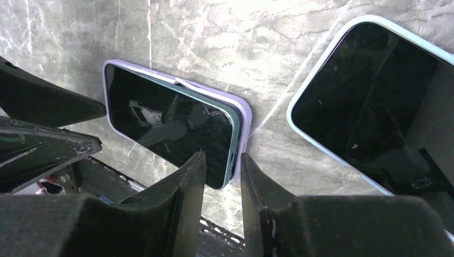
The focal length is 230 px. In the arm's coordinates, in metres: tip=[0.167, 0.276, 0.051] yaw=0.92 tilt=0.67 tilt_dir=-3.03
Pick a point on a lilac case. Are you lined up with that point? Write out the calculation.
Lilac case: pixel (234, 101)
Going straight down, the gripper lands at: (241, 140)
Offset right in the picture ≈ -0.008 m
Offset up in the picture ≈ 0.028 m
Picture right, in the arm's axes = (cos(yaw), sin(yaw)) = (cos(0.92), sin(0.92)) = (0.606, 0.796)
Picture up, in the arm's axes = (-sin(yaw), cos(yaw)) = (-0.796, 0.606)
Move = offset right × picture right + offset up × picture up = -0.008 × (0.606, 0.796) + 0.028 × (-0.796, 0.606) = (-0.027, 0.011) m
Goal = tip + move = (0.167, 0.276) + (-0.027, 0.011) = (0.140, 0.287) m
Length of the move = √((-0.027)² + 0.011²) = 0.029 m
Lined up (within 0.02 m)? 0.029 ≥ 0.02, so no
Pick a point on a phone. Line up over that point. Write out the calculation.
Phone: pixel (371, 107)
Going straight down, the gripper lands at: (241, 140)
Offset right in the picture ≈ 0.076 m
Offset up in the picture ≈ 0.037 m
Picture right, in the arm's axes = (cos(yaw), sin(yaw)) = (cos(0.92), sin(0.92)) = (0.606, 0.796)
Picture up, in the arm's axes = (-sin(yaw), cos(yaw)) = (-0.796, 0.606)
Move = offset right × picture right + offset up × picture up = 0.076 × (0.606, 0.796) + 0.037 × (-0.796, 0.606) = (0.017, 0.083) m
Goal = tip + move = (0.167, 0.276) + (0.017, 0.083) = (0.184, 0.359) m
Length of the move = √(0.017² + 0.083²) = 0.085 m
Lined up already (within 0.02 m)? 0.085 ≥ 0.02, so no
